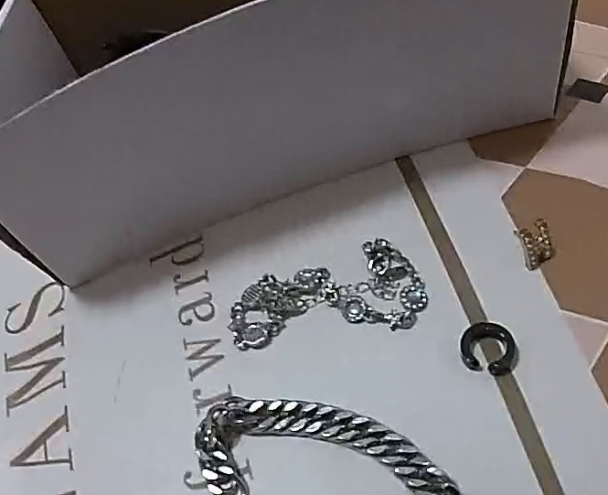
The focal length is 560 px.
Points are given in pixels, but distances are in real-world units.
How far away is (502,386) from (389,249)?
0.052m

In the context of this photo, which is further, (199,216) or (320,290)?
(199,216)

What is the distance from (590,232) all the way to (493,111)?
5.1 centimetres

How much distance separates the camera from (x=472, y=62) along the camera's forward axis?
0.155 meters

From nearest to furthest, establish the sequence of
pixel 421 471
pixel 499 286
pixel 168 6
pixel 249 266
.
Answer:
pixel 421 471, pixel 499 286, pixel 249 266, pixel 168 6

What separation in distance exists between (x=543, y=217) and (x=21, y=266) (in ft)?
0.618

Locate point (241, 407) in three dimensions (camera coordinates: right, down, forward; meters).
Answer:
(-0.017, 0.041, 0.143)

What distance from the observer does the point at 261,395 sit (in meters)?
0.146

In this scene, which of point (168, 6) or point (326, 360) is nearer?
point (326, 360)

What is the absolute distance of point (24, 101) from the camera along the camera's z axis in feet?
0.610

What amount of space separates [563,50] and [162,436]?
0.537 ft

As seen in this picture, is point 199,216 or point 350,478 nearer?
point 350,478

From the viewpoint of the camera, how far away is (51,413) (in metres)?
0.162

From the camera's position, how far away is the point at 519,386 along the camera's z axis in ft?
0.425

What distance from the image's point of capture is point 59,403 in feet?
0.535

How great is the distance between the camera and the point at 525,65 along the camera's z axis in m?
0.158

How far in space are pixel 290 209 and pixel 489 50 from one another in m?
0.078

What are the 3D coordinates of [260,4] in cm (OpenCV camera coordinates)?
(-1.3, -5.9, 12.6)

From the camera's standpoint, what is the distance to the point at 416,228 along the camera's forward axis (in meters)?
0.164

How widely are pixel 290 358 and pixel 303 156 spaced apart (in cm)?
6.1

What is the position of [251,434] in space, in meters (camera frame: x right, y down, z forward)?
(-0.015, 0.048, 0.141)

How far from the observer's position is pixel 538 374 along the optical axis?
13.0 cm

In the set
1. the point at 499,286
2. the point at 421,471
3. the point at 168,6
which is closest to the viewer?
the point at 421,471
